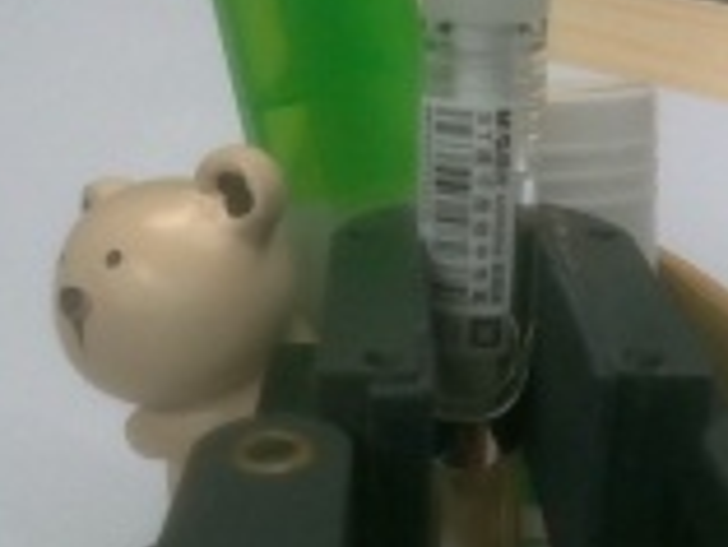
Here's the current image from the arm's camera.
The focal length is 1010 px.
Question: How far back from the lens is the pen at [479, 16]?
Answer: 3.4 in from the camera.

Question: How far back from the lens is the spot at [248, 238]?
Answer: 4.1 in from the camera.

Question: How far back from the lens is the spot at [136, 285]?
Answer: 4.0 in from the camera.

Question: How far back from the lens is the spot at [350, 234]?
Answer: 3.8 in from the camera.

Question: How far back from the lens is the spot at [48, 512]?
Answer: 8.1 in from the camera.

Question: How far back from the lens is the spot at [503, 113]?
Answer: 3.5 in from the camera.

